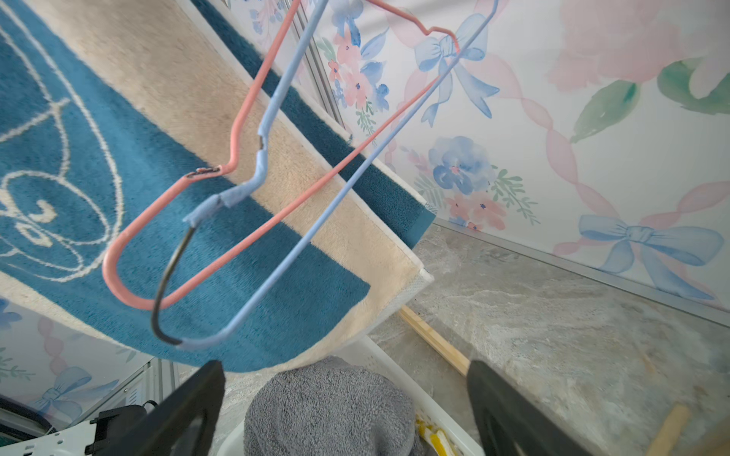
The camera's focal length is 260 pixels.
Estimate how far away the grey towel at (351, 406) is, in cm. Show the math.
Physical span ≈ 18.8 cm
Edge pixels: (250, 406), (413, 406)
Apparent span = 413 − 250 = 163 px
Depth = focal length × physical span ÷ apparent span = 260 × 18.8 ÷ 163 = 30.0 cm
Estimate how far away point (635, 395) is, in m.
0.327
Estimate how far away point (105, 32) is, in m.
0.104
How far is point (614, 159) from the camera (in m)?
0.366
